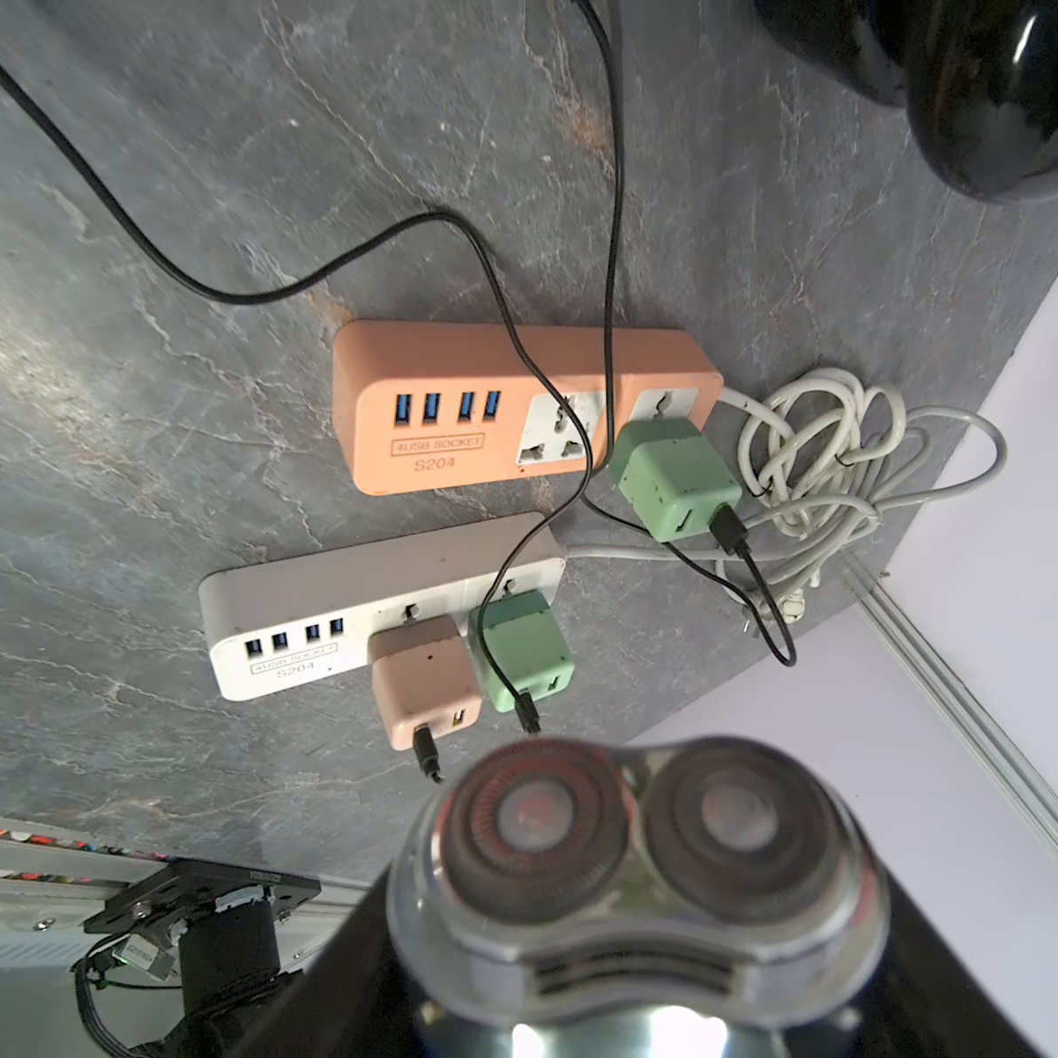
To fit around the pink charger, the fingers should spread 43 mm.
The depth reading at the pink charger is 265 mm.
